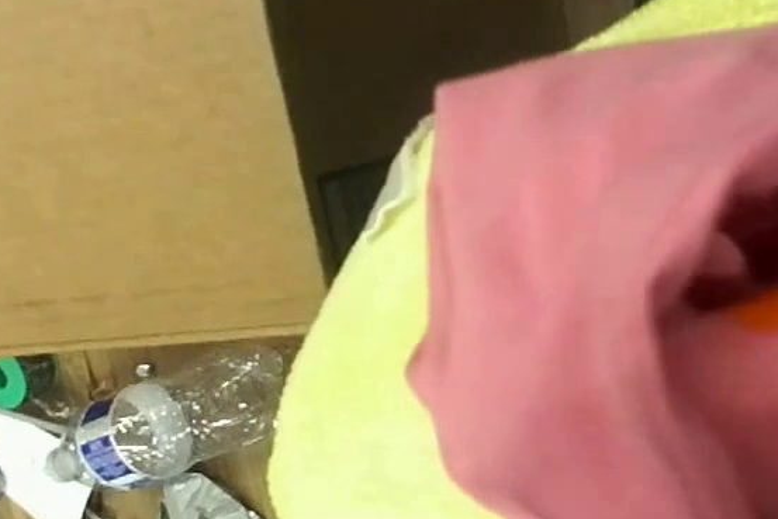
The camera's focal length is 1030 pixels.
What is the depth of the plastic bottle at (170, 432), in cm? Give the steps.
Physical span ≈ 6.5 cm
Opposite edges: (150, 379), (185, 469)
Apparent span = √((185 - 150)² + (469 - 379)²) = 97 px
Depth = focal length × physical span / apparent span = 1030 × 6.5 / 97 = 69.0 cm
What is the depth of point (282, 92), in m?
0.304
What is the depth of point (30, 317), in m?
0.368
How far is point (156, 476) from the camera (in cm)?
68.7
